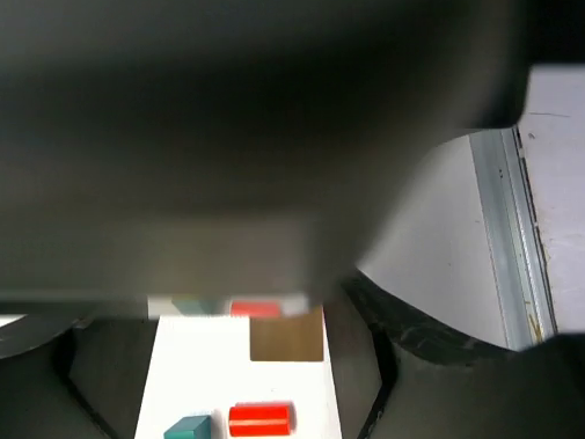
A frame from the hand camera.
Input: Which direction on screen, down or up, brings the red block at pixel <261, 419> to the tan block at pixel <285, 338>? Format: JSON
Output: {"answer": "up"}
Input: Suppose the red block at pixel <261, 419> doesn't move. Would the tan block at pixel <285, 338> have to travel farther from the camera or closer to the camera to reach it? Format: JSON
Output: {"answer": "farther"}
